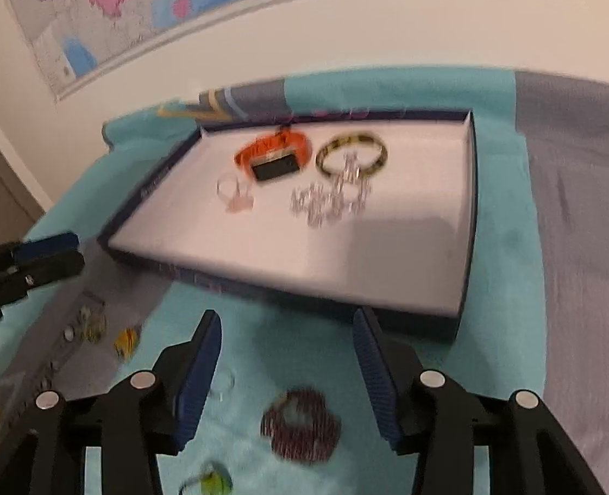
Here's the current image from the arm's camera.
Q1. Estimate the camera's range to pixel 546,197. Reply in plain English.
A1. It's roughly 7.5 inches from the lens.

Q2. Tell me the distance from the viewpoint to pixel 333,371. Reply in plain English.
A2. Around 6.5 inches.

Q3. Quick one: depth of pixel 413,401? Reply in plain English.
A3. It's 2.9 inches away.

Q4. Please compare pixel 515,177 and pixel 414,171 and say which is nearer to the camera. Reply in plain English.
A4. Pixel 515,177 is closest.

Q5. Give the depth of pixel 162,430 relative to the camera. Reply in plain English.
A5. It's 2.5 inches away.

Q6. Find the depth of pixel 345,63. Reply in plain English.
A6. Depth: 12.7 inches.

